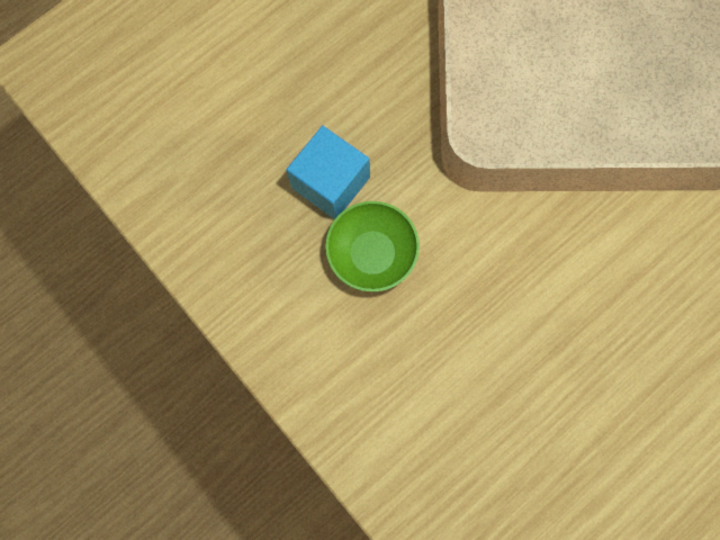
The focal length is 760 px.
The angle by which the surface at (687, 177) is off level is 90 deg.
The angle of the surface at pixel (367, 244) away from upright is 90 deg.
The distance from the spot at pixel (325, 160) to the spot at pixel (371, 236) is 8 cm.
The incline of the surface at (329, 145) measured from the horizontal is 0 deg.
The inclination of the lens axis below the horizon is 77 deg.
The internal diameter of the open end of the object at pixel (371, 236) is 8 cm.
